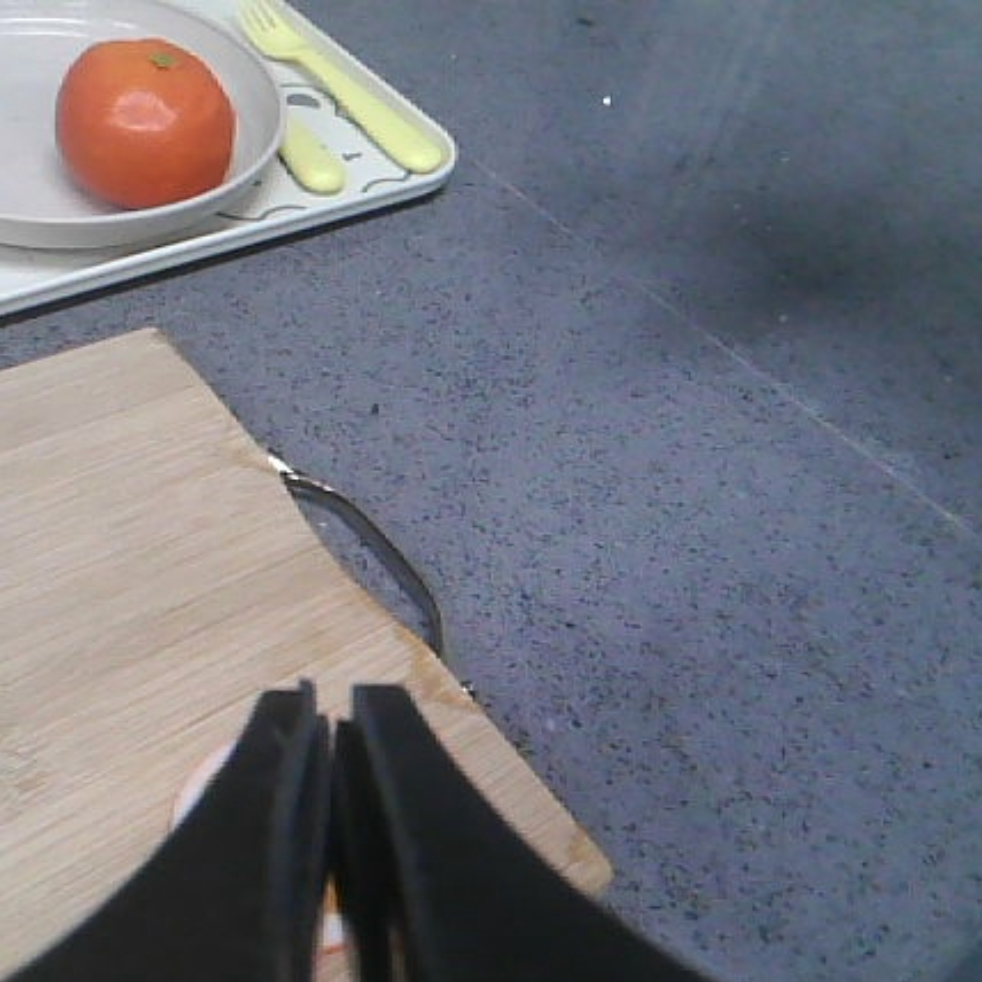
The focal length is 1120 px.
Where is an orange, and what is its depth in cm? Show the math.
Pixel: (143, 113)
Endpoints: (56, 123), (232, 123)
Apparent size = 232 - 56 = 176 px
Actual size ~ 6.8 cm
Depth = focal length * actual size / apparent size = 1120 * 6.8 / 176 = 43.3 cm
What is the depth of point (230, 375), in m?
0.413
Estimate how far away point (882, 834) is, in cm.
32.0
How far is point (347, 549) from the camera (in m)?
0.357
